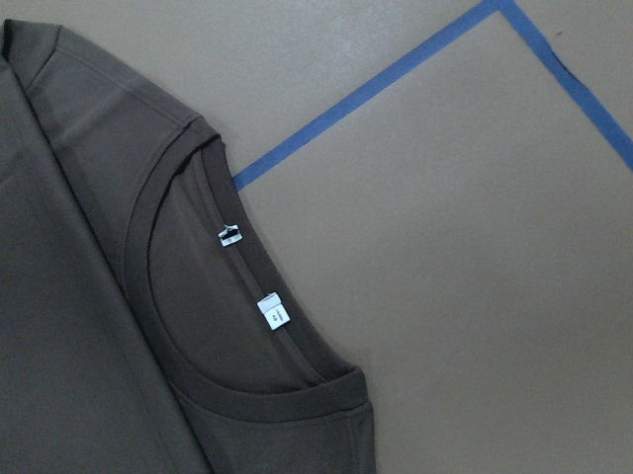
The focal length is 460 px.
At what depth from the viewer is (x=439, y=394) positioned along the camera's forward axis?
0.25 m

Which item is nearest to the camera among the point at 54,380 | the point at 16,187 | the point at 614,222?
the point at 614,222

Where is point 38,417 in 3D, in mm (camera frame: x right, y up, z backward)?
(-184, -120, -300)

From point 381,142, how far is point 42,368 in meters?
0.27

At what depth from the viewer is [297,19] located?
0.30m

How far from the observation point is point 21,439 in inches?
11.84

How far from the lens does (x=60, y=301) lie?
1.004 ft

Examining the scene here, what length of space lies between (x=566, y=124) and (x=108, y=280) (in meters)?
0.29

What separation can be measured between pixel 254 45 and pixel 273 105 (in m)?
0.04

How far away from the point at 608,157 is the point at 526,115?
0.160ft

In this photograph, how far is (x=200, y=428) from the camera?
0.28 meters

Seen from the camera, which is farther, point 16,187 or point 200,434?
point 16,187

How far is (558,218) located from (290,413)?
7.32 inches

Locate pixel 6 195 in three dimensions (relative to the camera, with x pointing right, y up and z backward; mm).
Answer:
(-222, 29, -325)

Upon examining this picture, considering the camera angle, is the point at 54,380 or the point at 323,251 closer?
the point at 323,251

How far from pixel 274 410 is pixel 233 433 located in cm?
2.9

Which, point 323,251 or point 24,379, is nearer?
point 323,251

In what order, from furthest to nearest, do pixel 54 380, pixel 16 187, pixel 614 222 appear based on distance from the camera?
pixel 16 187, pixel 54 380, pixel 614 222

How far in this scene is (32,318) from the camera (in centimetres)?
30.9

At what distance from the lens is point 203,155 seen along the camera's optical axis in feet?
0.97

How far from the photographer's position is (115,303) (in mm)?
298

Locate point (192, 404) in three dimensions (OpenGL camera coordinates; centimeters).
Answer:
(-7.6, -10.3, -27.8)

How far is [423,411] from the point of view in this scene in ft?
0.83
